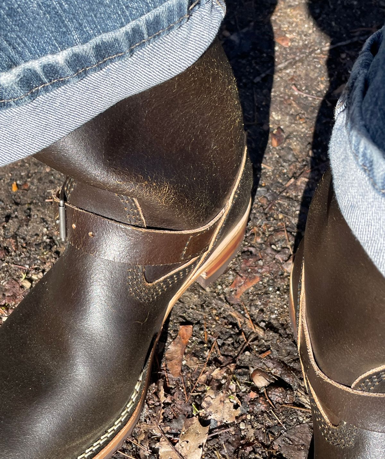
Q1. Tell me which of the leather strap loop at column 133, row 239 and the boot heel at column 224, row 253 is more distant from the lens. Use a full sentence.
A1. Of the leather strap loop at column 133, row 239 and the boot heel at column 224, row 253, the one with the larger depth is the boot heel.

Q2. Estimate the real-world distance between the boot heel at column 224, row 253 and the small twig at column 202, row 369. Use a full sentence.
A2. A straight line from the boot heel at column 224, row 253 to the small twig at column 202, row 369 would be 9.8 centimeters long.

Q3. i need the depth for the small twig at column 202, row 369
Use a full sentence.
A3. The camera sees the small twig at column 202, row 369 at a depth of 54.8 centimeters.

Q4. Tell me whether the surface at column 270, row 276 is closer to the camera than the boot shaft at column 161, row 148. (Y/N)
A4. N

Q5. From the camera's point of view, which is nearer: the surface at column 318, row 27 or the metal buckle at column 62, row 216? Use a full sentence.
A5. For the surface at column 318, row 27 versus the metal buckle at column 62, row 216, closer to the camera is the metal buckle at column 62, row 216.

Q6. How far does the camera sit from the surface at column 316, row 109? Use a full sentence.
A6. Seen from the camera, the surface at column 316, row 109 lies at a depth of 64.0 centimeters.

